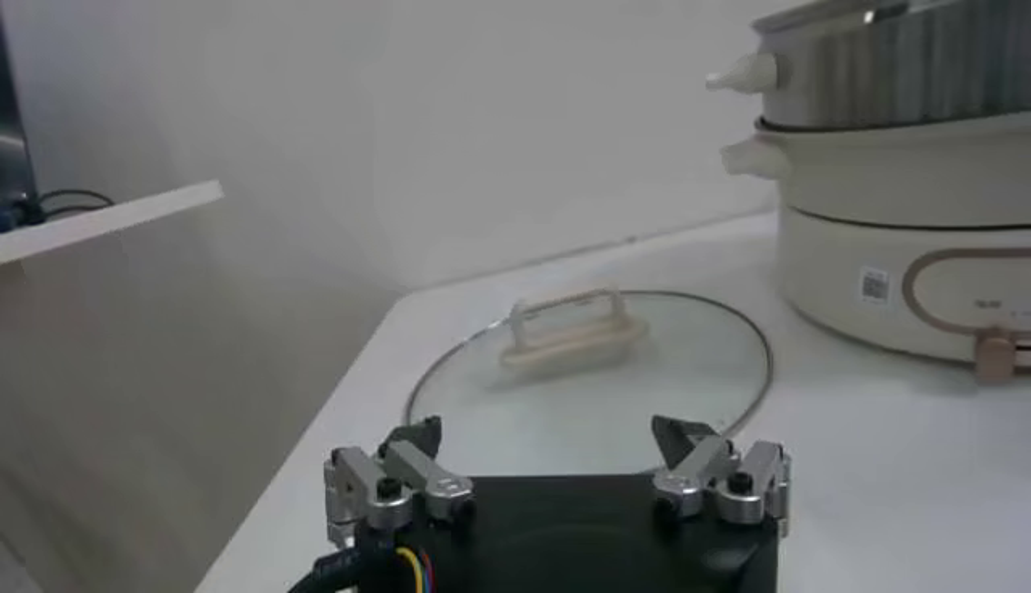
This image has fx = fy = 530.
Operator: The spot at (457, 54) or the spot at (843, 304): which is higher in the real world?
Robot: It's the spot at (457, 54).
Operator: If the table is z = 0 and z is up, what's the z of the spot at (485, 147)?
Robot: It's 16.3 cm up.
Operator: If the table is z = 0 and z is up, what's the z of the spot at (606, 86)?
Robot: It's 19.6 cm up.
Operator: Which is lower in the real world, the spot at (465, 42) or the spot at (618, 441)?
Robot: The spot at (618, 441) is lower.
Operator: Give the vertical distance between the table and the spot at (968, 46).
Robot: Its height is 18.4 cm.
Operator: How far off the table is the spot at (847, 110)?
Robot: It's 16.1 cm up.
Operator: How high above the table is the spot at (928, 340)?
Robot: It's 2.6 cm up.
